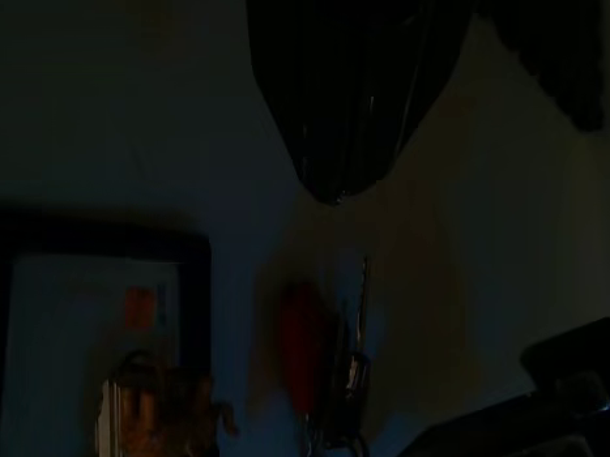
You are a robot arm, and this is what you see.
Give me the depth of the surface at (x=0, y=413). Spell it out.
Thirteen centimetres
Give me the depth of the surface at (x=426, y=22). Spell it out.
Seven centimetres
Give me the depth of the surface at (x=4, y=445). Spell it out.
Thirteen centimetres
